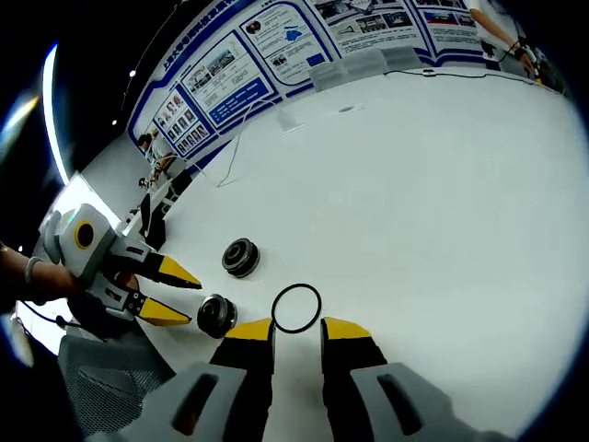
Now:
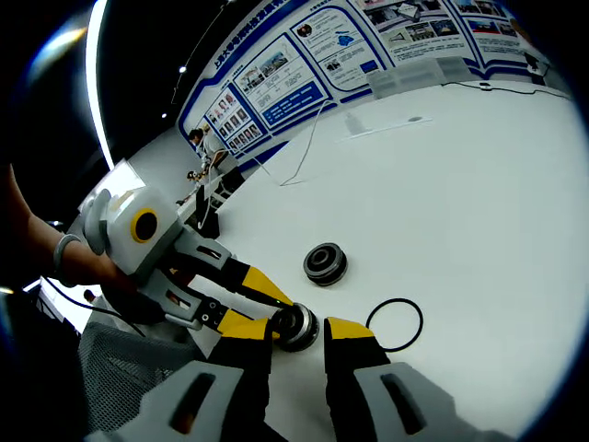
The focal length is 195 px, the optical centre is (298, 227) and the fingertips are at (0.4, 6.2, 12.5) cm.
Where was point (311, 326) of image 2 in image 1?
[227, 312]
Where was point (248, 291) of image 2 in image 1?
[164, 277]
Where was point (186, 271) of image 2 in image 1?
[123, 271]
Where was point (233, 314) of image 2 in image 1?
[151, 302]
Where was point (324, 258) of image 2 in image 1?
[236, 252]
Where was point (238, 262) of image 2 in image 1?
[156, 254]
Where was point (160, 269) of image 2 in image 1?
[101, 271]
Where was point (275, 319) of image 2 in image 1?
[202, 309]
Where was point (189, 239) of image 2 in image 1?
[120, 243]
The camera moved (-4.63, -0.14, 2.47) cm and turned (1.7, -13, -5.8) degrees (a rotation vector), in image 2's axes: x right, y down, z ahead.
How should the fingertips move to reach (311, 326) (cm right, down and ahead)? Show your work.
Match in image 1: (227, 312)
Lens distortion: too large to triangulate
Depth ≈ 14.2 cm
Right of the camera ≈ 1.1 cm
Down from the camera ≈ 7.9 cm
From the fingertips = (right, down, depth) − fingertips = (1.1, 7.9, 14.2) − (0.4, 6.2, 12.5) = (0.7, 1.7, 1.7) cm
Between the fingers? no
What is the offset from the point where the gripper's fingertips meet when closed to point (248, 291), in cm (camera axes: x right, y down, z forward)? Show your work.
Match in image 1: (164, 277)
Lens distortion: too large to triangulate
Depth ≈ 15.5 cm
Right of the camera ≈ -4.2 cm
Down from the camera ≈ 5.4 cm
From the fingertips = (right, down, depth) − fingertips = (-4.2, 5.4, 15.5) − (0.4, 6.2, 12.5) = (-4.6, -0.8, 3.0) cm
Between the fingers? no
